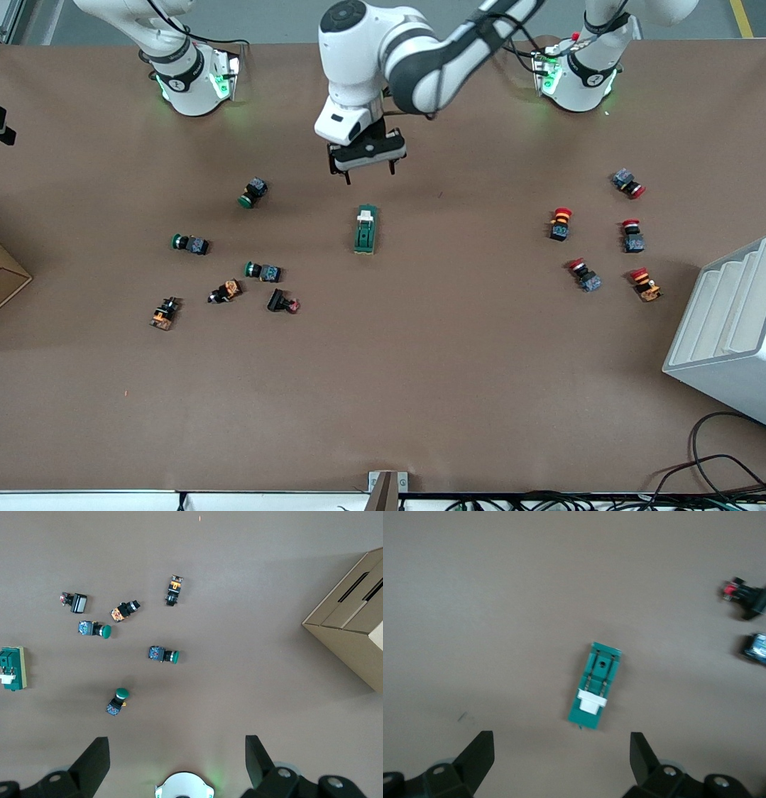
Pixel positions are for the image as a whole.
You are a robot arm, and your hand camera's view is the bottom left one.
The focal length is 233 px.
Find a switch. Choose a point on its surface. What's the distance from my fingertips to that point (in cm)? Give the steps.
Where the fingertips would meet: pixel (177, 739), depth ~ 16.4 cm
Switch: pixel (11, 669), depth ~ 62.8 cm
Forward = object depth - fingertip depth = 62.8 - 16.4 = 46.4 cm
Right of the fingertips ~ -48.6 cm
Down from the fingertips ~ -2.2 cm
Straight-line distance = sqrt(forward**2 + right**2 + down**2) = sqrt(46.4**2 + (-48.6)**2 + (-2.2)**2) = 67.2 cm
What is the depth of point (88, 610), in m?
0.632
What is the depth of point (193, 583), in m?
0.616
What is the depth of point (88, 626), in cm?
61.2
